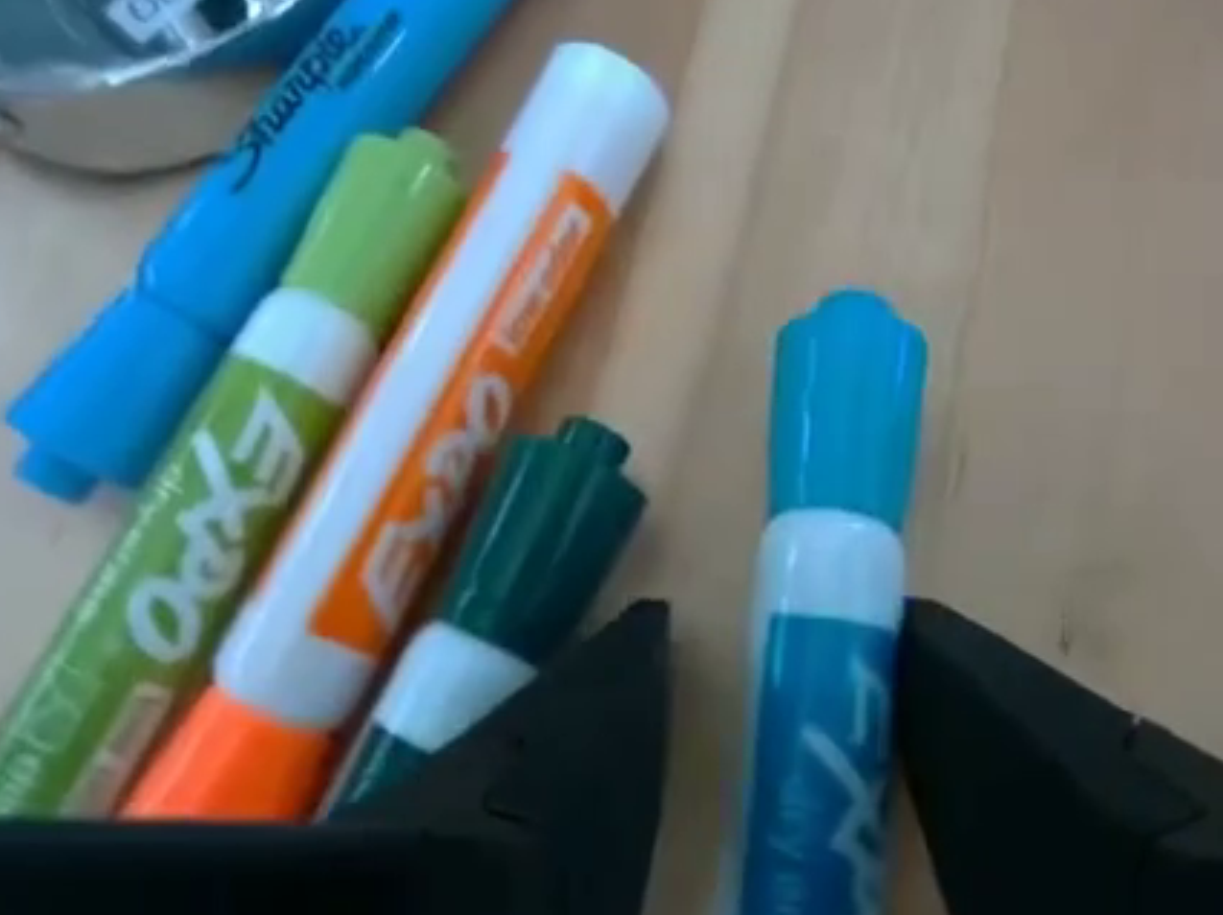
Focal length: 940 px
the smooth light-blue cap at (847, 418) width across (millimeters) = 14
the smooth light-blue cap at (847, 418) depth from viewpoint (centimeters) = 9
